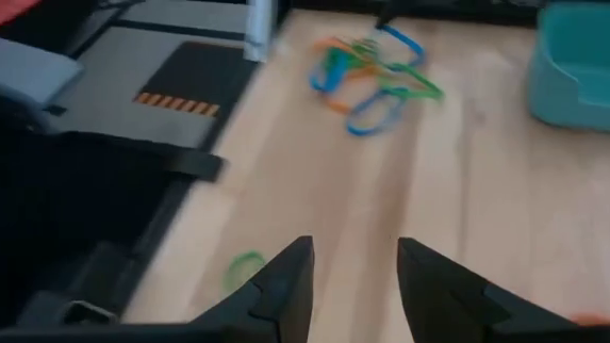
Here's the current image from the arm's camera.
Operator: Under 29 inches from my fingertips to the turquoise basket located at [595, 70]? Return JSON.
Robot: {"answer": true}
